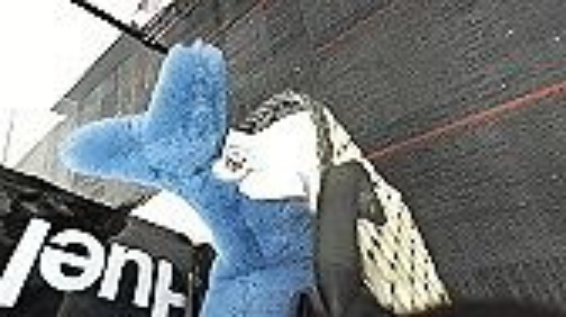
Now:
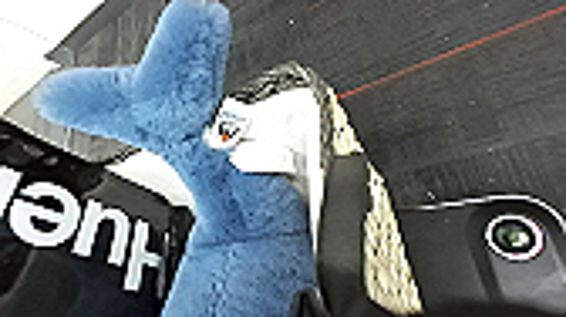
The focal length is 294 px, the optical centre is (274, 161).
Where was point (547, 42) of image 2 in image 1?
out of view
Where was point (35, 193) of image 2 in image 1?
[63, 241]
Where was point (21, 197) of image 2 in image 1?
[50, 244]
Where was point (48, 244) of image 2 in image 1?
[76, 288]
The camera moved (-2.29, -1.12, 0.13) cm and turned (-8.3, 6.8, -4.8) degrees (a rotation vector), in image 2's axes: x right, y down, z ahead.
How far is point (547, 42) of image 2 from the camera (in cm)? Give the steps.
In image 1: out of view, so can't triangulate
Estimated depth: about 59.5 cm
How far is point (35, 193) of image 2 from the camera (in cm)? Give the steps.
In image 1: (63, 241)
Lens distortion: small
Without the rotation = (63, 241) rotated by (8.3, -6.8, 4.8) degrees = (7, 182)
Shift in x = 7 - 35 = -28 px
Pixels from centre = 7 - 274 = -267 px
Depth = (focal length * move right - pixels from centre * move ahead) / shift = (294 * (-2.29) - (-267) * 0.13) / (-28) = (-673.26 - (-34.71)) / (-28) = -638.55 / (-28) = 22.8 cm
